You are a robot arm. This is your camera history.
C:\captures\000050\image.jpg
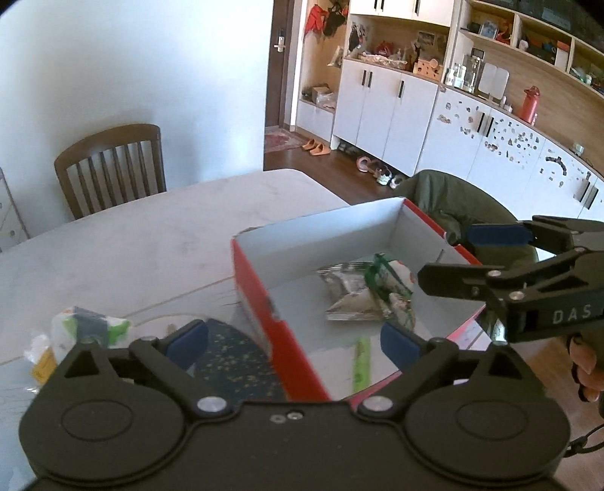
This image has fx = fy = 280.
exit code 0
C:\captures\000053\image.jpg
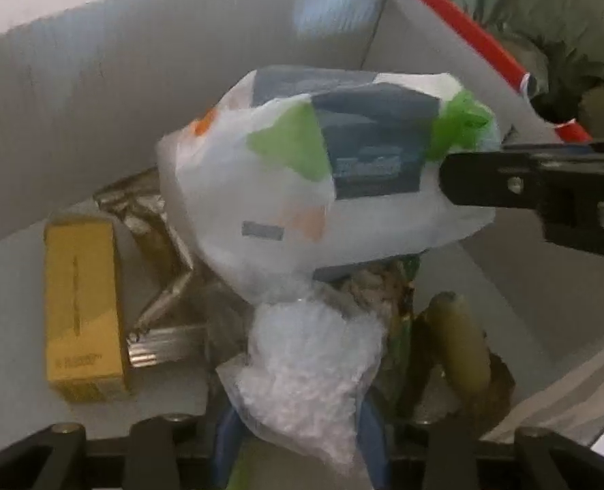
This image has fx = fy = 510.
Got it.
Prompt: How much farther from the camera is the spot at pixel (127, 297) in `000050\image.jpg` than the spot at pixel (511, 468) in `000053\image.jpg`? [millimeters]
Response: 269 mm

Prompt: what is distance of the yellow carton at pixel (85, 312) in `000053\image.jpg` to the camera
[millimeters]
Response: ~185 mm

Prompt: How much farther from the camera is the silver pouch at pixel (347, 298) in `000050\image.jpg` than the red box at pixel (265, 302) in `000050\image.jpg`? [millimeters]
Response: ~93 mm

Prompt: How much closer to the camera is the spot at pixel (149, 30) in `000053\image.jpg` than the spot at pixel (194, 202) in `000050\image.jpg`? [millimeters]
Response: 350 mm

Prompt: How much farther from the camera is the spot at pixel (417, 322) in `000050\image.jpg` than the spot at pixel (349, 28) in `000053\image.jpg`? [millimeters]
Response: 120 mm

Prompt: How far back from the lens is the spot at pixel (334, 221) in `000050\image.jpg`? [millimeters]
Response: ~382 mm

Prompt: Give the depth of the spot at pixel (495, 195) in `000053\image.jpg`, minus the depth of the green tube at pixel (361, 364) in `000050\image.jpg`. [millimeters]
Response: -158 mm

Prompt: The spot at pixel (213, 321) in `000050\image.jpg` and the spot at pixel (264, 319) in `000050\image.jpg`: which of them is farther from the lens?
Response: the spot at pixel (213, 321) in `000050\image.jpg`

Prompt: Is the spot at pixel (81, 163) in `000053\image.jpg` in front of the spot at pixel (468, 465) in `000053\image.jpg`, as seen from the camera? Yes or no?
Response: no

